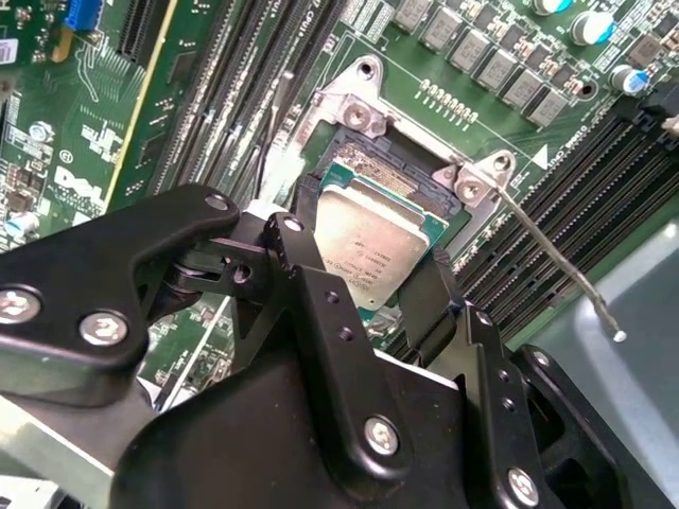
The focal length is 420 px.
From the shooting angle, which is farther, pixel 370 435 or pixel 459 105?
pixel 459 105

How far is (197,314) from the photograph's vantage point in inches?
7.70

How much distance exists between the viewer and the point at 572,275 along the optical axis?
0.102 metres

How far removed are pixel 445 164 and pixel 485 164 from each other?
0.045 feet

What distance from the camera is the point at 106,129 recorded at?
155mm

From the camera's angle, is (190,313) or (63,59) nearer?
(63,59)

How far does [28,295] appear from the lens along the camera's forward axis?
0.197 feet

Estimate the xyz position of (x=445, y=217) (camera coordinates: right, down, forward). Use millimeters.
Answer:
(39, -12, 154)

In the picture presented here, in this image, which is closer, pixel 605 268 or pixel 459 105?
pixel 459 105

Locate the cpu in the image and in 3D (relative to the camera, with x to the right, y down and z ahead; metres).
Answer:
(370, 249), at (0.012, -0.001, 0.150)

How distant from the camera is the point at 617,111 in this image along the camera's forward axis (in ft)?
0.420

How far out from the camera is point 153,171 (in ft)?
0.506

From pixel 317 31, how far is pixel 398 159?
0.048 metres

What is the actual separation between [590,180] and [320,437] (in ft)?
0.420

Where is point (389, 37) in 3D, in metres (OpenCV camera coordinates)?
(0.016, -0.066, 0.130)

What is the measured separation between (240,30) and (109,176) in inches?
3.11

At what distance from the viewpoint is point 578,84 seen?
0.425 feet

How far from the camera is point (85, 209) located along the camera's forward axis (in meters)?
0.173
